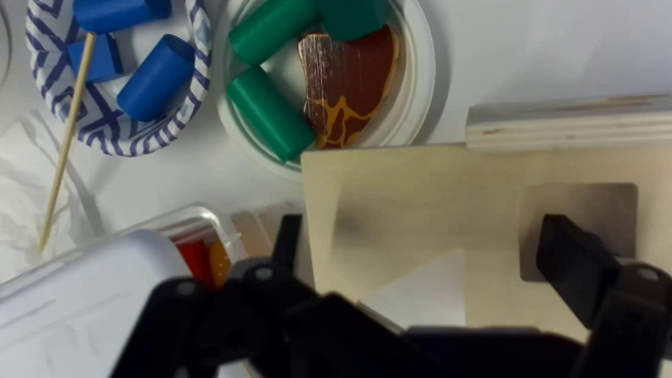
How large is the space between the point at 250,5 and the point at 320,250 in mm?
180

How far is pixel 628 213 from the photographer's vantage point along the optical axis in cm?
14.9

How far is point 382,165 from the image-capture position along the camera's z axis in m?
0.173

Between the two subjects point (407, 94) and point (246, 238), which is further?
point (407, 94)

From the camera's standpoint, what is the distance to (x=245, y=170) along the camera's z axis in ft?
1.079

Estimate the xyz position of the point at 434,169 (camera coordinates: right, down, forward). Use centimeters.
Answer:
(3.7, -0.7, 16.7)

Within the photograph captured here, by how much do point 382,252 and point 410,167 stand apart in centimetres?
3.8

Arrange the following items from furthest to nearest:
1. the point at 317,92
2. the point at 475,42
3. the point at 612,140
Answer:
the point at 317,92 > the point at 475,42 > the point at 612,140

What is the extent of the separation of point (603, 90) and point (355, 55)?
0.478ft

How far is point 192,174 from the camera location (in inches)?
13.52

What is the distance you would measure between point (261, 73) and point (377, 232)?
6.22 inches

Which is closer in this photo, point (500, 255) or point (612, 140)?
point (612, 140)

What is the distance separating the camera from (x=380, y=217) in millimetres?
179

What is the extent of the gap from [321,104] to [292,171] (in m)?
0.050

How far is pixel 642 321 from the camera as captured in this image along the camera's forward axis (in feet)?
0.297

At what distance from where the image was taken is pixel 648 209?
14.6 cm

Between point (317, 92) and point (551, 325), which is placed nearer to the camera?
point (551, 325)

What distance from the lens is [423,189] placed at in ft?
0.559

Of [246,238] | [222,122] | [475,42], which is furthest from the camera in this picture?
[222,122]

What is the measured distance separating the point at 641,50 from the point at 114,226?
400 mm

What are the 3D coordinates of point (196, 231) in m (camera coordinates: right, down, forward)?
(-0.100, 0.030, 0.314)

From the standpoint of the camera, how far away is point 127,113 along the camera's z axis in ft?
1.033

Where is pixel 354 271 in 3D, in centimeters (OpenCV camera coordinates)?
(0.8, 3.5, 18.7)
